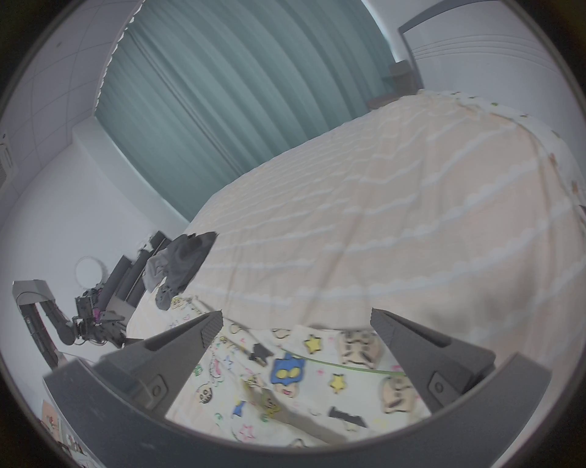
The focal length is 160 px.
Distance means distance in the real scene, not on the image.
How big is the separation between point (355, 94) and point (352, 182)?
3.868 ft

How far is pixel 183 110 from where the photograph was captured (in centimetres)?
112.6

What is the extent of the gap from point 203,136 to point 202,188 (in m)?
0.737

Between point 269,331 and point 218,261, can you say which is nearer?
point 269,331

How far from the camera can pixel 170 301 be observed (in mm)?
471

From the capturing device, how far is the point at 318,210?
37.6 cm

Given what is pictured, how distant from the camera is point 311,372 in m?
0.145

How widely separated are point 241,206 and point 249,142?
1.009 m

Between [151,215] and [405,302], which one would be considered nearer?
[405,302]

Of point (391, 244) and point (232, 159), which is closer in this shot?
point (391, 244)

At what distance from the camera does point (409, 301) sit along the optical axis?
154 mm

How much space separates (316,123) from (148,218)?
2.650 meters

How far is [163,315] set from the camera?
466 mm

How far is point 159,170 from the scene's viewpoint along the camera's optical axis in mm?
1734

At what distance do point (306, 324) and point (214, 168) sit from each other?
1.946m

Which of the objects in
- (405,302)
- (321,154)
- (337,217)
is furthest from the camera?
(321,154)

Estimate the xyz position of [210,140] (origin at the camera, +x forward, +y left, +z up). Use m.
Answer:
(1.387, 0.859, 0.973)

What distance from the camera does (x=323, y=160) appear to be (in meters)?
0.583

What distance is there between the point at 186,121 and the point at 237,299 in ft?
6.120

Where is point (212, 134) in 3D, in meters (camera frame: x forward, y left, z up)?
(1.336, 0.814, 1.009)

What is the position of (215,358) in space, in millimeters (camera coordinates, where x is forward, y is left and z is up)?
(217, 135, -218)

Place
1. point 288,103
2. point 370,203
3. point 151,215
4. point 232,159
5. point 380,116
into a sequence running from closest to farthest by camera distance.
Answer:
1. point 370,203
2. point 380,116
3. point 288,103
4. point 232,159
5. point 151,215

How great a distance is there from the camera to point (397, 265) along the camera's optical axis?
0.190 metres
